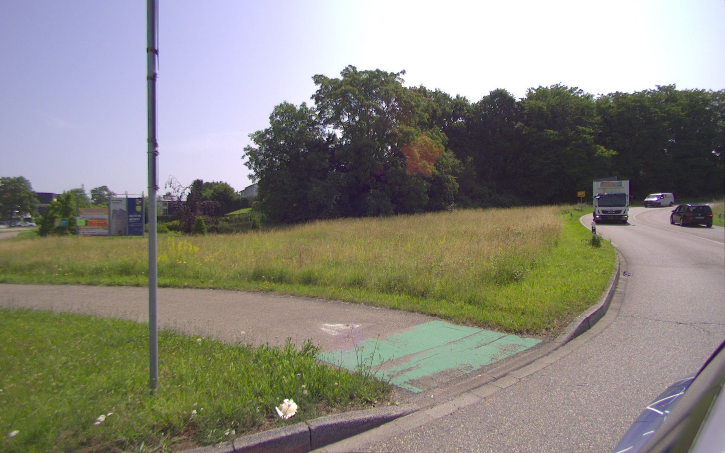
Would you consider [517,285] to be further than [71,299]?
No

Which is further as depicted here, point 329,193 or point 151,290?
point 329,193

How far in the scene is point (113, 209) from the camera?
120ft

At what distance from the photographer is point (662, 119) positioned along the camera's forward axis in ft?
217

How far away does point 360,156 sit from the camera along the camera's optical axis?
44.6 meters

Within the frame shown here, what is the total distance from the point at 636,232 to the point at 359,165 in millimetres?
28314

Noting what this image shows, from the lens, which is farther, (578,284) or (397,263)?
(397,263)

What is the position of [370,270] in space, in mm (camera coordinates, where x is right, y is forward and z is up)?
(284, 8472, -1049)

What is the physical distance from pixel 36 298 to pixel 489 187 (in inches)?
2763

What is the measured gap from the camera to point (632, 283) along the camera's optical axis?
26.6ft

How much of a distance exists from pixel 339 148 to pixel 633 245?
34.7 m

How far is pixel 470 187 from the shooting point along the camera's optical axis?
2610 inches

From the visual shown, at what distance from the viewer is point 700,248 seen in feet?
46.3

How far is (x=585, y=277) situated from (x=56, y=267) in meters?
14.1

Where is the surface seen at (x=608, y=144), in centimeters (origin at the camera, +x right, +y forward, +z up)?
(4824, 7198, 1431)

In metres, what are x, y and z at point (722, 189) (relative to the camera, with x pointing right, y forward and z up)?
(65.06, 66.88, 5.63)

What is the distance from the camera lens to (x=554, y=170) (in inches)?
2627

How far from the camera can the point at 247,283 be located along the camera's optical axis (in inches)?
350

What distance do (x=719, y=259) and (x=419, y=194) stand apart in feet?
114

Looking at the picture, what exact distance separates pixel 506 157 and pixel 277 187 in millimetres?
48616

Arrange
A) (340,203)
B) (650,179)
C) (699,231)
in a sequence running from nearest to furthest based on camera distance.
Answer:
1. (699,231)
2. (340,203)
3. (650,179)

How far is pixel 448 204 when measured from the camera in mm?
57418

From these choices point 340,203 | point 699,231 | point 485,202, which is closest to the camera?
point 699,231
